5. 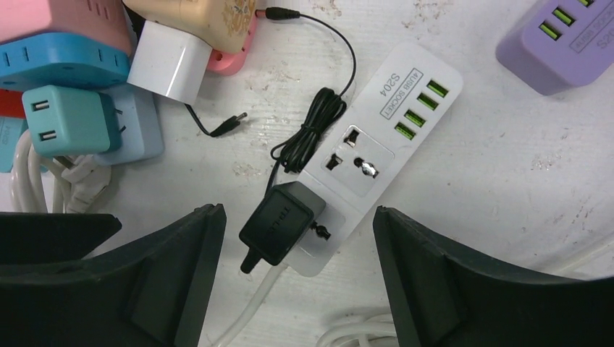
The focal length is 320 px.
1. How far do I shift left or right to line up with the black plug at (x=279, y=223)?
left by 1.0 cm
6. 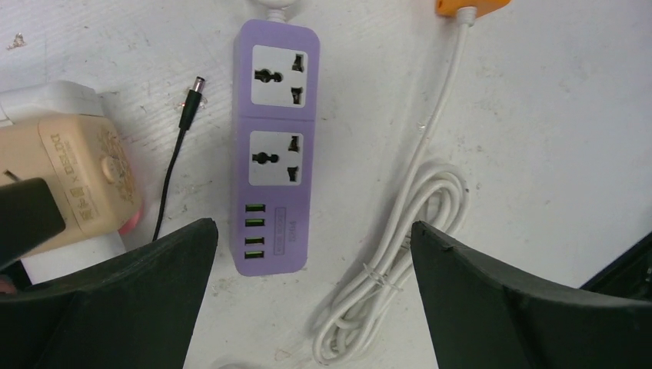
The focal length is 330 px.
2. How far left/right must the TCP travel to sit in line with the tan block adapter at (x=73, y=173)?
left by 10.5 cm
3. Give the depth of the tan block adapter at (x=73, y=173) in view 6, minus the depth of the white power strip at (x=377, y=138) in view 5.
-4.9 cm
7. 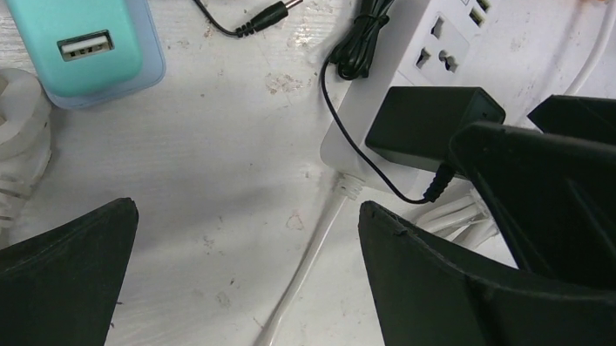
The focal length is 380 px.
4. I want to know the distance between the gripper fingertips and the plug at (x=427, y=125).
about 8.7 cm
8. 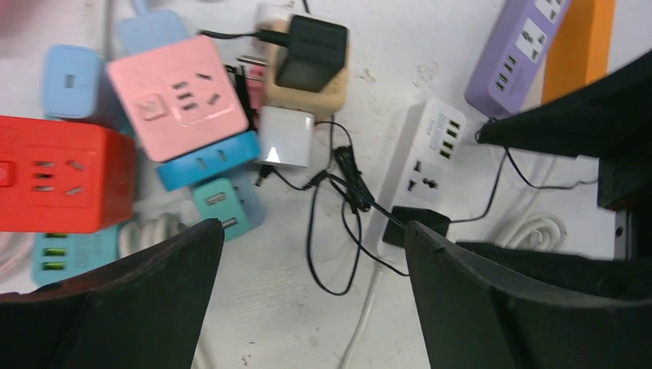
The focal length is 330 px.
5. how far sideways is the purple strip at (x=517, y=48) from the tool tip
right by 19.9 cm
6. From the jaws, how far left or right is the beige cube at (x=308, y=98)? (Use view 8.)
left by 0.8 cm
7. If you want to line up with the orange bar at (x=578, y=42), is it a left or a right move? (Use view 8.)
right
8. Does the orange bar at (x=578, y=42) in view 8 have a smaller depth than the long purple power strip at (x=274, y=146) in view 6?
no
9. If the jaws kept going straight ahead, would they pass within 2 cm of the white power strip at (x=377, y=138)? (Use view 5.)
no
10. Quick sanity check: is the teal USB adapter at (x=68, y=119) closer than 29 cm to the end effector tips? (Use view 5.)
yes
